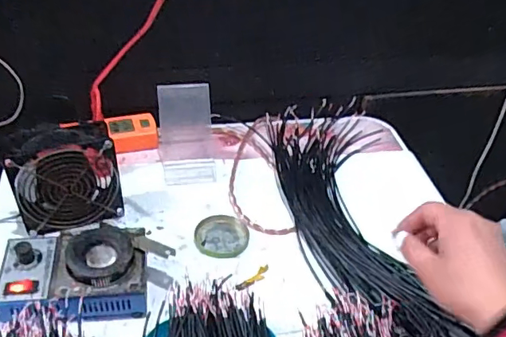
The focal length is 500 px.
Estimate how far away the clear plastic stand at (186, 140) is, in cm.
69.2
